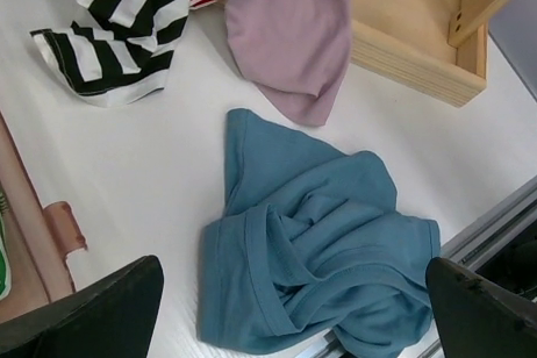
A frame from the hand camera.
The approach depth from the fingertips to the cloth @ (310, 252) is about 17 cm.
